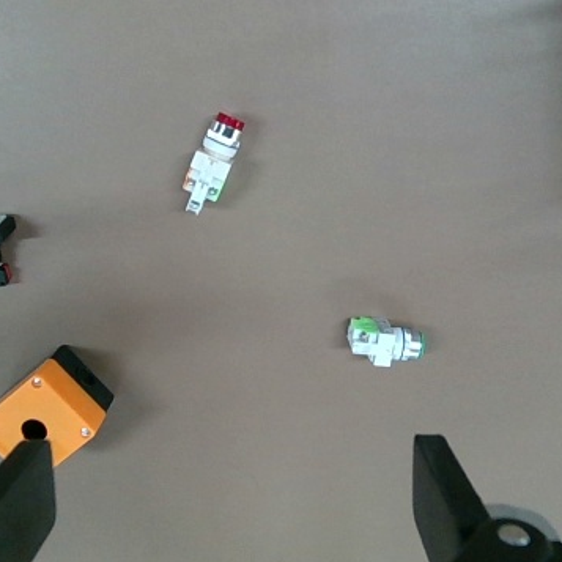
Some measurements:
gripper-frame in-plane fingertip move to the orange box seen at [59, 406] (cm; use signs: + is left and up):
+16.8, -11.9
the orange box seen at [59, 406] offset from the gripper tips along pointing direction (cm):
32.5
